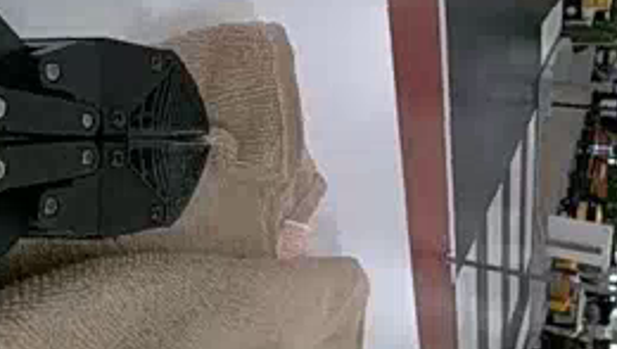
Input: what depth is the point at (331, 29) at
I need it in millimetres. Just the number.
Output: 343
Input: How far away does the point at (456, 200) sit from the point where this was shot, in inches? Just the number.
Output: 139.5
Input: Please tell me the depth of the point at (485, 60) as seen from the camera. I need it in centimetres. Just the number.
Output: 381.7
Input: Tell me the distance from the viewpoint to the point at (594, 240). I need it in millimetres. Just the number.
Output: 6721
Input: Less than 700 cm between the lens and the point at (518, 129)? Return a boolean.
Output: true
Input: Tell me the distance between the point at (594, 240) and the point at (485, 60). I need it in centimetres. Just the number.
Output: 429.4
